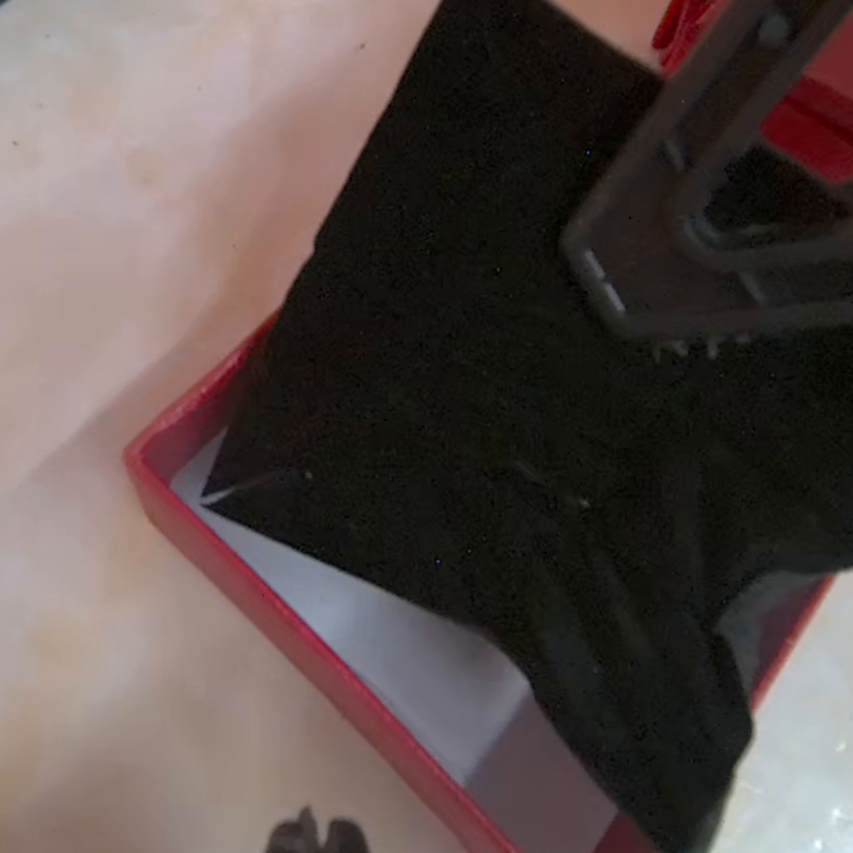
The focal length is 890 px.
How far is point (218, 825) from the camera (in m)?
0.132
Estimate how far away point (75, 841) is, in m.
0.131
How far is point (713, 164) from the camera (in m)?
0.081
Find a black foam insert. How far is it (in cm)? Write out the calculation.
Position in the image: (567, 485)
Edge pixels: (341, 194), (830, 572)
Size in the image = sqrt((830 - 341)^2 + (572 - 194)^2) = 618 px
Physical size: about 6.6 cm
Depth = focal length * physical size / size in the image = 890 * 6.6 / 618 = 9.5 cm
